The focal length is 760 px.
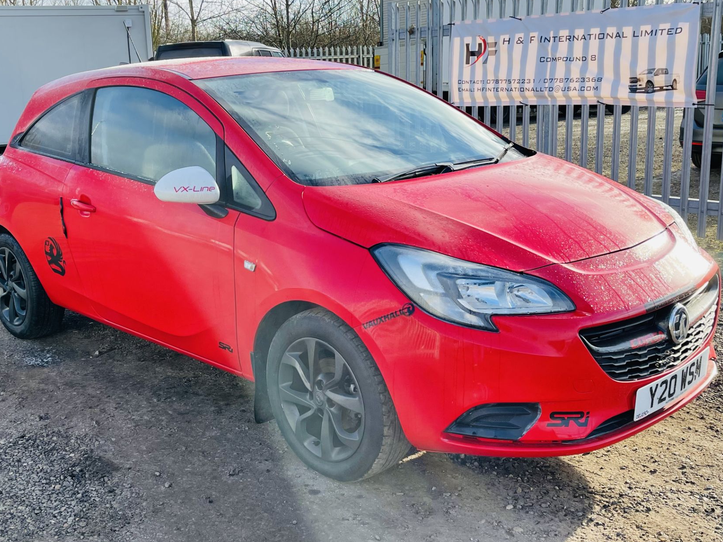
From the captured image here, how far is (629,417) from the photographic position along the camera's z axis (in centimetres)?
264

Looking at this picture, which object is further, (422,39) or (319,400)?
(422,39)

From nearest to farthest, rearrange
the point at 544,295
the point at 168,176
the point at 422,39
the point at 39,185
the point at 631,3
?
the point at 544,295 → the point at 168,176 → the point at 39,185 → the point at 631,3 → the point at 422,39

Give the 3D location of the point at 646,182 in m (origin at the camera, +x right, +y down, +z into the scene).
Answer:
(2.50, -0.78, 6.78)

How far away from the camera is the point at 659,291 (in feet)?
8.76

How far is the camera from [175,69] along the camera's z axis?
368 cm

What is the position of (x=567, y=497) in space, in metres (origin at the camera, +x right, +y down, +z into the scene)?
(0.77, 0.84, 2.88)

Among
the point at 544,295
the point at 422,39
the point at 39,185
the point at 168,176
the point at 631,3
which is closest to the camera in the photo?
the point at 544,295

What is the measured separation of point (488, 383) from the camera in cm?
250

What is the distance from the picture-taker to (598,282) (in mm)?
2578

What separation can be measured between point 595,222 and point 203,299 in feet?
5.37

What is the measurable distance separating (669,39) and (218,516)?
536cm

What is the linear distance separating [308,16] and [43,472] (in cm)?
2397

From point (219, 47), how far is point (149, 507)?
10.0 metres

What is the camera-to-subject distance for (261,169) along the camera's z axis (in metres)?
3.05

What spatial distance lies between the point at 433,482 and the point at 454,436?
19.1 inches

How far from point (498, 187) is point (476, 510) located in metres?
1.26

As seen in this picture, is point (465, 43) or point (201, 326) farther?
point (465, 43)

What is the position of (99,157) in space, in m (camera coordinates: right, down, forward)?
(-1.32, -0.57, 3.81)

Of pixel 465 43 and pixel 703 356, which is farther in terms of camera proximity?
pixel 465 43

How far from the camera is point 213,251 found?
10.4 feet

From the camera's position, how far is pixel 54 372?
165 inches

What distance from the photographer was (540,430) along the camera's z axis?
8.35 feet
